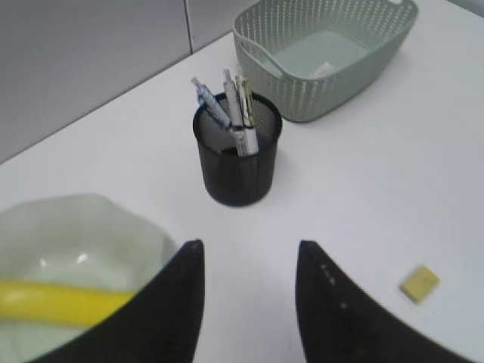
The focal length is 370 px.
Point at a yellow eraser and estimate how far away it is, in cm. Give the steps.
Pixel: (419, 285)
Endpoints: (407, 296), (432, 272)
Apparent size = √((432 − 407)² + (296 − 272)²) = 35 px
True size ≈ 3.4 cm
Distance from the camera = focal length × true size / apparent size = 370 × 3.4 / 35 = 35.9 cm
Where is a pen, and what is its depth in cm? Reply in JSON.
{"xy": [219, 115], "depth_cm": 35.4}
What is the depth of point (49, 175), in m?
0.421
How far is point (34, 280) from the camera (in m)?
0.351
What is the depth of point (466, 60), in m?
0.518
